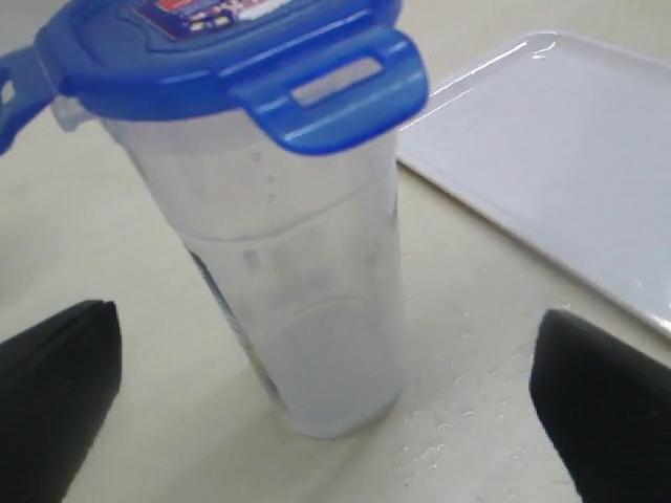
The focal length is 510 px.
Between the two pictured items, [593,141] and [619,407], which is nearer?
[619,407]

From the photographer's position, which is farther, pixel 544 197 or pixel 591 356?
pixel 544 197

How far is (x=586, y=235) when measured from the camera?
0.336 meters

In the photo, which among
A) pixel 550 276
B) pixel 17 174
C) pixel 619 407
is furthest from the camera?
pixel 17 174

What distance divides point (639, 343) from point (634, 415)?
236mm

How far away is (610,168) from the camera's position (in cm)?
33.5

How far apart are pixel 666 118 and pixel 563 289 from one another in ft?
0.409

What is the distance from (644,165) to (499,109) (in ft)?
0.353

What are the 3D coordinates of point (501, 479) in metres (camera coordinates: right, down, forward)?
(0.077, 0.116, 0.240)

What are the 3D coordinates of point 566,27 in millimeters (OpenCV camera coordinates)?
(166, -142, 370)

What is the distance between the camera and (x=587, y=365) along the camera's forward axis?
8.6cm

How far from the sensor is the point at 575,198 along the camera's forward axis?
1.131ft

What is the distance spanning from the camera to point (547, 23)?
38.0 centimetres

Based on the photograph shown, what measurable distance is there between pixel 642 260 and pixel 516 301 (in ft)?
0.272

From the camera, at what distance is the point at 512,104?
38.5 centimetres

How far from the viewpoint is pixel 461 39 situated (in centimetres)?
42.5

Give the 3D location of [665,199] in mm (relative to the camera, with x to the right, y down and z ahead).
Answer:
(200, -17, 314)

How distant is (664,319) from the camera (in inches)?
11.67

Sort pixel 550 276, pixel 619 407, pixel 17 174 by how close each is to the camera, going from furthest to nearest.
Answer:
pixel 17 174 → pixel 550 276 → pixel 619 407

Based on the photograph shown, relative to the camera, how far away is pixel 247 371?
29.4cm

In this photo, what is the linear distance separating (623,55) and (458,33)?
131 mm

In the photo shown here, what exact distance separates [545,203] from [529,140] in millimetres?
48

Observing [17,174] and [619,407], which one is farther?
[17,174]
